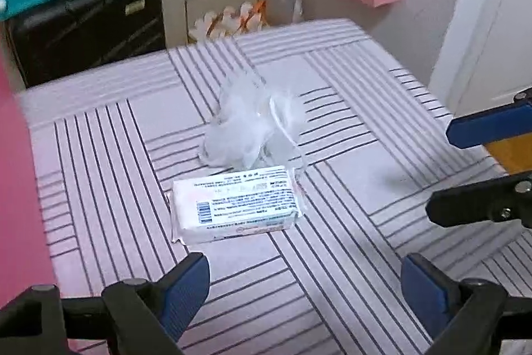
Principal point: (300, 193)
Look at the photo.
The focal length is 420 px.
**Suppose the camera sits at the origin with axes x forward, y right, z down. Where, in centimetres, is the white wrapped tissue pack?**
(26.9, -4.0, 2.8)

